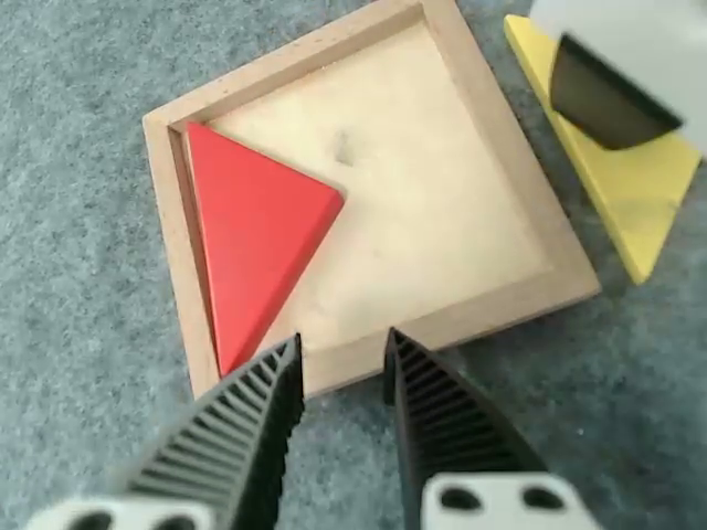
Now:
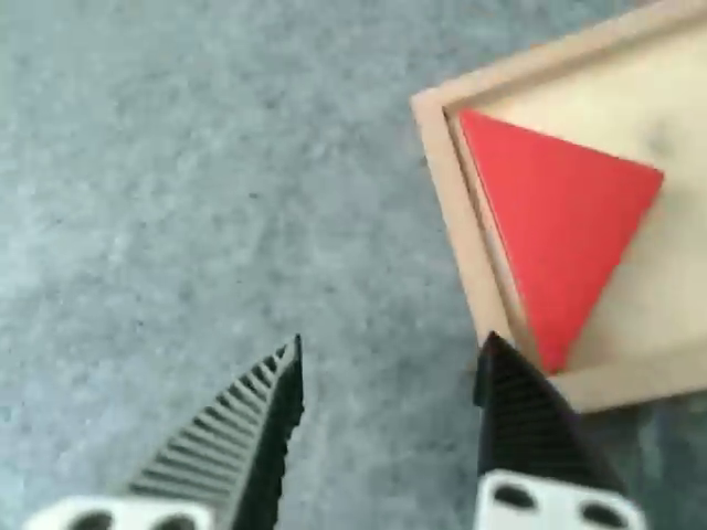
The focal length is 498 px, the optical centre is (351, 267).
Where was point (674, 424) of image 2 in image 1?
[499, 360]
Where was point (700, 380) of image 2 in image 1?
[516, 316]
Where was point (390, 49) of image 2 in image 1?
[211, 33]
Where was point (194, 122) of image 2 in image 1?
[21, 134]
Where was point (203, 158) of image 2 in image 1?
[35, 172]
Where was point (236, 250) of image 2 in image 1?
[81, 264]
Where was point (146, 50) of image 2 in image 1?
out of view
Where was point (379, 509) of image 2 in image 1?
hidden
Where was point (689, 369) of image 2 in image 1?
[505, 307]
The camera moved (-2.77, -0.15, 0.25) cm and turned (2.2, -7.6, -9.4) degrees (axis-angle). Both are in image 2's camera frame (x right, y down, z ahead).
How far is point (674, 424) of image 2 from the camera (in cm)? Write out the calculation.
In image 1: (499, 360)
Lens distortion: small
With the camera's turn undone = (499, 360) rotated by (-2.2, 7.6, 9.4) degrees = (556, 415)
Shift in x = 556 − 674 = -118 px
Pixels from centre = 556 − 351 = 205 px
Depth = (focal length × move right − pixels from centre × move ahead) / shift = (498 × (-2.77) − 205 × 0.25) / (-118) = (-1379.46 − 51.25) / (-118) = -1430.71 / (-118) = 12.1 cm
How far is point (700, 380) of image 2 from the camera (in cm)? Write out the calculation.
In image 1: (516, 316)
Lens distortion: small
With the camera's turn undone = (516, 316) rotated by (-2.2, 7.6, 9.4) degrees = (581, 372)
Shift in x = 581 − 700 = -119 px
Pixels from centre = 581 − 351 = 230 px
Depth = (focal length × move right − pixels from centre × move ahead) / shift = (498 × (-2.77) − 230 × 0.25) / (-119) = (-1379.46 − 57.5) / (-119) = -1436.96 / (-119) = 12.1 cm
